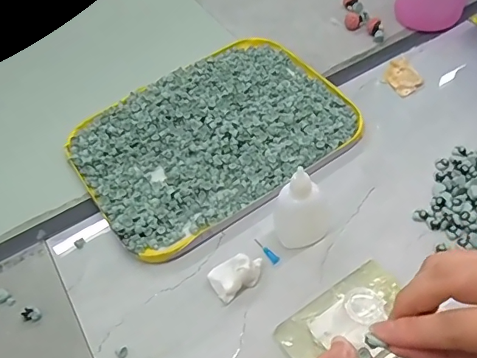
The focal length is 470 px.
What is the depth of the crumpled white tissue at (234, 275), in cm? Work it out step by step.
Endpoints: (214, 290), (261, 258)
Real size ≈ 4.7 cm
Size in the image = √((261 - 214)² + (290 - 258)²) = 57 px
Depth = focal length · real size / size in the image = 470 · 4.7 / 57 = 38.8 cm
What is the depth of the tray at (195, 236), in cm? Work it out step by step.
Endpoints: (97, 206), (318, 71)
Real size ≈ 26.7 cm
Size in the image = √((318 - 97)² + (206 - 71)²) = 259 px
Depth = focal length · real size / size in the image = 470 · 26.7 / 259 = 48.5 cm
